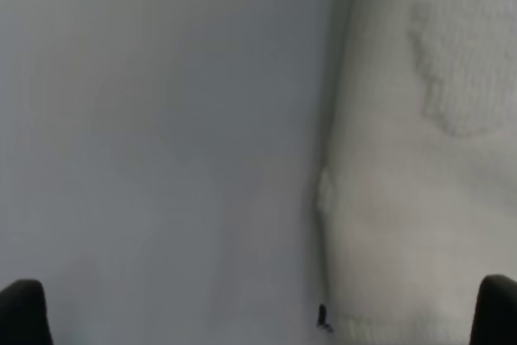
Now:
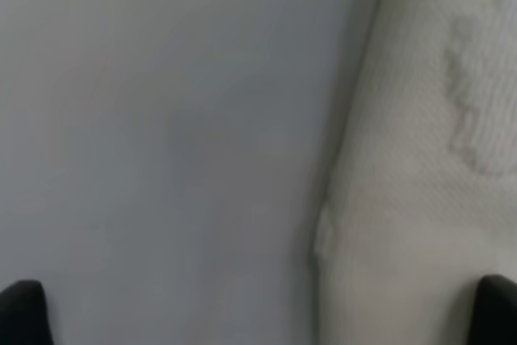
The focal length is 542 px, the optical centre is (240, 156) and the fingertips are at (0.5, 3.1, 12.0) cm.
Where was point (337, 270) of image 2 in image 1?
[338, 224]
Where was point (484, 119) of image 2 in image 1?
[448, 88]
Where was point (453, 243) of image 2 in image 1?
[435, 198]
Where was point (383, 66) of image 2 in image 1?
[362, 46]
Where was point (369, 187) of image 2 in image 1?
[359, 151]
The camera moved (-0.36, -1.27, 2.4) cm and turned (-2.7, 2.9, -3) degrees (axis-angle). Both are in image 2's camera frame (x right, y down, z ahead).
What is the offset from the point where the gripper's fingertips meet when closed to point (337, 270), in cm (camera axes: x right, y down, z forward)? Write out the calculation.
Match in image 1: (338, 224)
Lens distortion: small
Without the rotation = (338, 224) rotated by (2.7, -2.9, 3) degrees = (307, 202)
Shift in y = 202 - 270 = -68 px
Pixels from centre = 202 - 156 = 46 px
Depth = (focal length * move down - pixels from centre * move ahead) / shift = (542 * (-1.27) - 46 * 2.4) / (-68) = (-688.34 - 110.4) / (-68) = -798.74 / (-68) = 11.7 cm
Right of the camera = (x - centre x) * depth / focal length = (337 - 240) * 11.7 / 542 = 2.1 cm
Down from the camera = (y - centre y) * depth / focal length = (270 - 156) * 11.7 / 542 = 2.5 cm
Offset = (right, down, depth) - fingertips = (2.1, 2.5, 11.7) - (0.5, 3.1, 12.0) = (1.6, -0.6, -0.3) cm
Between the fingers? yes
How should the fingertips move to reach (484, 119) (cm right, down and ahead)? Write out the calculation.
Match in image 1: (448, 88)
Lens distortion: small
Without the rotation = (448, 88) rotated by (2.7, -2.9, 3) degrees = (422, 74)
Shift in x = 422 - 484 = -62 px
Pixels from centre = 422 - 240 = 182 px
Depth = (focal length * move right - pixels from centre * move ahead) / shift = (542 * (-0.36) - 182 * 2.4) / (-62) = (-195.12 - 436.8) / (-62) = -631.92 / (-62) = 10.2 cm
Right of the camera = (x - centre x) * depth / focal length = (484 - 240) * 10.2 / 542 = 4.6 cm
Down from the camera = (y - centre y) * depth / focal length = (119 - 156) * 10.2 / 542 = -0.7 cm
Offset = (right, down, depth) - fingertips = (4.6, -0.7, 10.2) - (0.5, 3.1, 12.0) = (4.1, -3.8, -1.8) cm
Between the fingers? no
